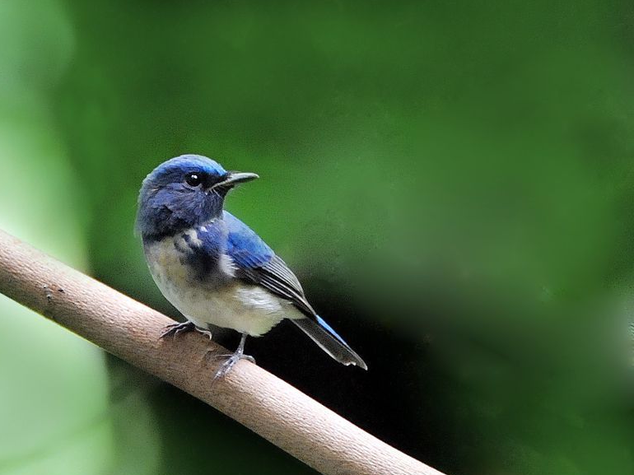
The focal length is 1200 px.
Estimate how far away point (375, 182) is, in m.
0.434
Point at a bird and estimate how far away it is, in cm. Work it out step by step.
Location: (221, 261)
Opposite edges: (146, 177), (362, 368)
Apparent span = √((362 - 146)² + (368 - 177)²) = 288 px
Actual span ≈ 9.9 cm
Distance = focal length × actual span / apparent span = 1200 × 9.9 / 288 = 41.2 cm
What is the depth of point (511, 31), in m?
0.429
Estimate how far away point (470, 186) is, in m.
0.426
